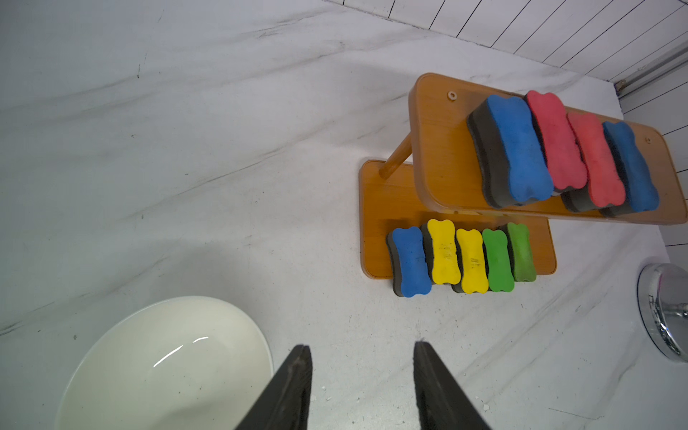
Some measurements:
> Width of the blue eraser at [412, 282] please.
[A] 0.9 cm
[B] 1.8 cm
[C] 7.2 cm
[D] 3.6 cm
D
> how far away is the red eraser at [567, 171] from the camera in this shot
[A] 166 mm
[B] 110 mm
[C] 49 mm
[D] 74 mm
A
